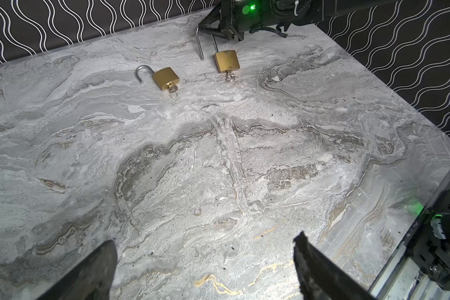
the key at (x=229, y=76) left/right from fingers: right: 0.065 m
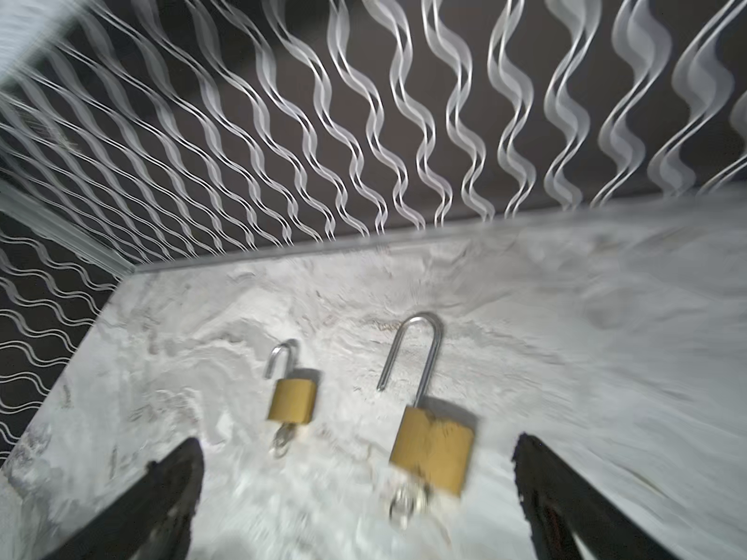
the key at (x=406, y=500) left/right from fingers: right: 0.038 m
